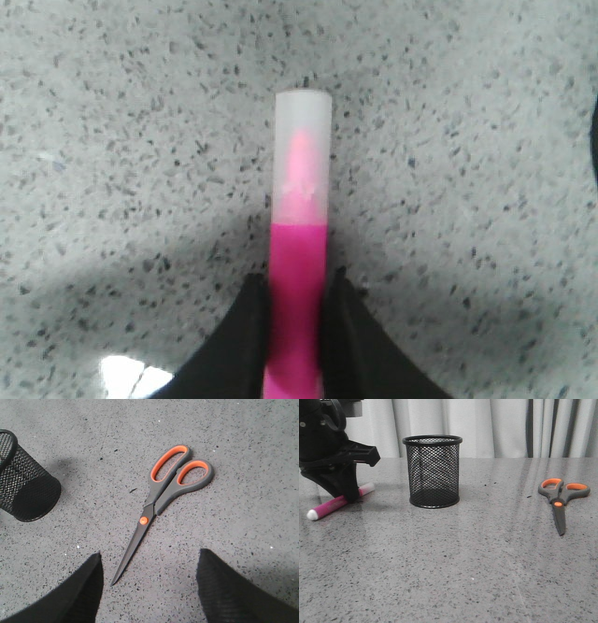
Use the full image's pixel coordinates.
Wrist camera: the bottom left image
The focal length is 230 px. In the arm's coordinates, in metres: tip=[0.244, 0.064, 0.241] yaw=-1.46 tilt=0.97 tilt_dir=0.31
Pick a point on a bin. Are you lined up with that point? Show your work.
Bin: at (25, 488)
Spot straight below the gripper: (192, 609)
Gap right in the picture ≈ -0.190 m
Gap up in the picture ≈ 0.153 m
Picture right, in the arm's axes = (cos(yaw), sin(yaw)) = (cos(-1.46), sin(-1.46)) = (0.111, -0.994)
Picture up, in the arm's axes = (-sin(yaw), cos(yaw)) = (0.994, 0.111)
Move = gap right × picture right + gap up × picture up = -0.190 × (0.111, -0.994) + 0.153 × (0.994, 0.111) = (0.131, 0.206) m
Target = tip + move = (0.244, 0.064) + (0.131, 0.206) = (0.375, 0.270) m
Length of the move = √(0.131² + 0.206²) = 0.244 m
Lined up (within 0.02 m)? 0.244 ≥ 0.02, so no
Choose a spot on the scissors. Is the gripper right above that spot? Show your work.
Scissors: at (161, 492)
Spot straight below the gripper: (192, 609)
Gap right in the picture ≈ -0.019 m
Gap up in the picture ≈ 0.136 m
Picture right, in the arm's axes = (cos(yaw), sin(yaw)) = (cos(-1.46), sin(-1.46)) = (0.111, -0.994)
Picture up, in the arm's axes = (-sin(yaw), cos(yaw)) = (0.994, 0.111)
Move = gap right × picture right + gap up × picture up = -0.019 × (0.111, -0.994) + 0.136 × (0.994, 0.111) = (0.133, 0.034) m
Target = tip + move = (0.244, 0.064) + (0.133, 0.034) = (0.377, 0.098) m
Length of the move = √(0.133² + 0.034²) = 0.137 m
Lined up (within 0.02 m)? 0.137 ≥ 0.02, so no
